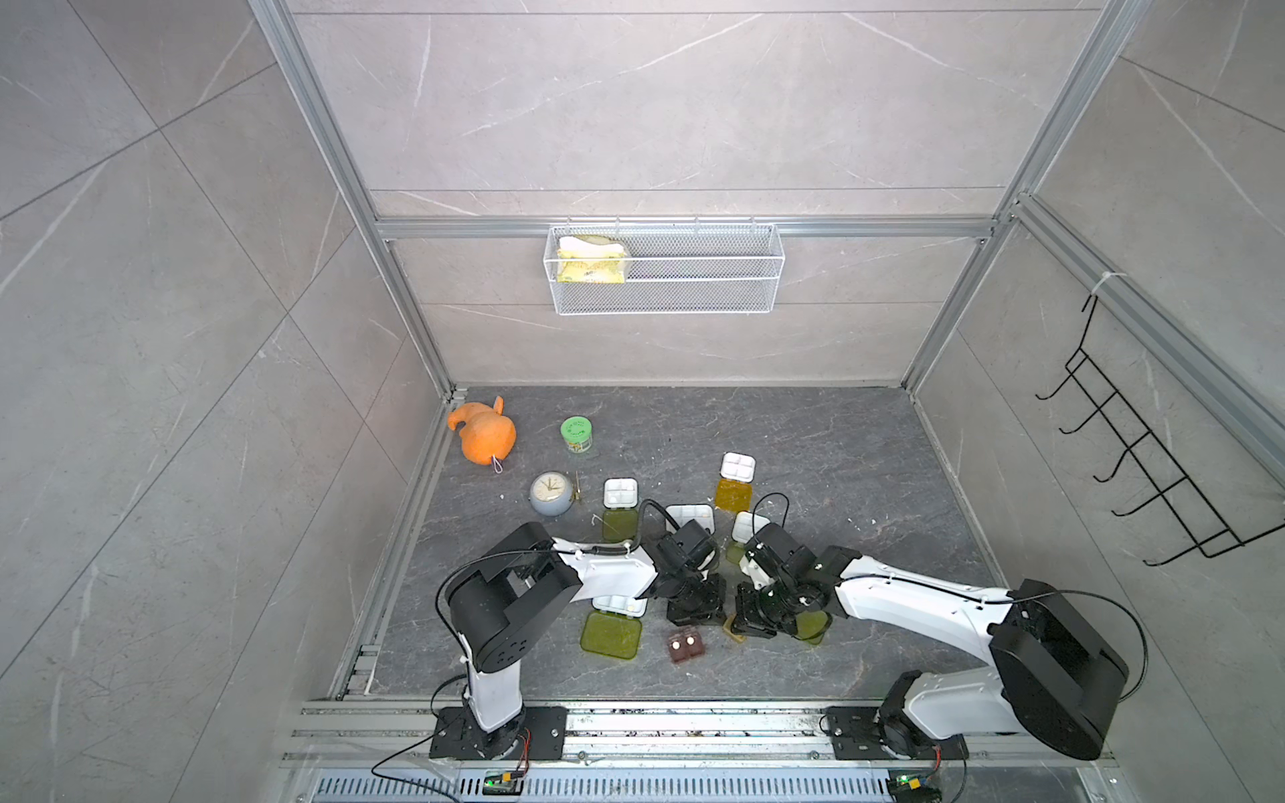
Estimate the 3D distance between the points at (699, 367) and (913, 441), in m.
0.53
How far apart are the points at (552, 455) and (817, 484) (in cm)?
58.6
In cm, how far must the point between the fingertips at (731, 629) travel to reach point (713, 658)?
5.7
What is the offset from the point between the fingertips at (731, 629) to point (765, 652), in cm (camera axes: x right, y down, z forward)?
5.9, 4.2, 0.5
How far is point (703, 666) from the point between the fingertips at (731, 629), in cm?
7.6
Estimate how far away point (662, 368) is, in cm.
122.2
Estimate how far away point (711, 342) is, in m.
1.17
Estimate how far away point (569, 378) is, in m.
1.26
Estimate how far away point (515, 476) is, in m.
1.06
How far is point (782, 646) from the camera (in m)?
0.84
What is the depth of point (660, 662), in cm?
82.2
